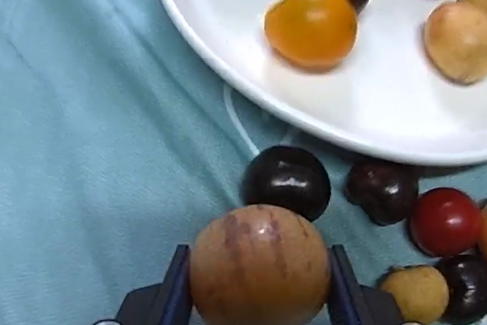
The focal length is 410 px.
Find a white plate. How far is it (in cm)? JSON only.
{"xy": [391, 121], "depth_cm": 19.0}
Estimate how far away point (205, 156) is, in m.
0.178
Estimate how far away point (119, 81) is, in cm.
18.9
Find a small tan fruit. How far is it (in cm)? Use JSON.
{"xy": [415, 294], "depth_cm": 14.5}
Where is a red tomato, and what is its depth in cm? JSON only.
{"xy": [447, 221], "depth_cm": 15.6}
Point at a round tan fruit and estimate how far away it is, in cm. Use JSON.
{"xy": [259, 270], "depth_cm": 9.9}
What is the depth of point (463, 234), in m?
0.155
